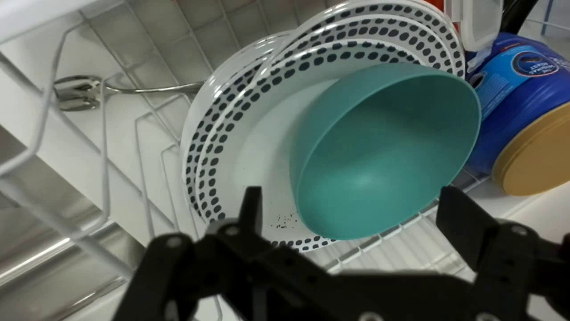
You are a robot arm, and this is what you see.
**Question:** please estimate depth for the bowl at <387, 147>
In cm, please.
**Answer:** About 33.2 centimeters

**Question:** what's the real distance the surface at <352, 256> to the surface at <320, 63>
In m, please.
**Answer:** About 0.341 meters

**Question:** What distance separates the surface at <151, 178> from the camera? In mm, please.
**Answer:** About 371 millimeters

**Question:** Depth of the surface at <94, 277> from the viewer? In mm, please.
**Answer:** About 483 millimeters

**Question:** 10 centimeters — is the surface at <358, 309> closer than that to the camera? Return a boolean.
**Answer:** True

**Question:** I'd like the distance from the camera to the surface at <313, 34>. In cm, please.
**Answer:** About 25.8 centimeters

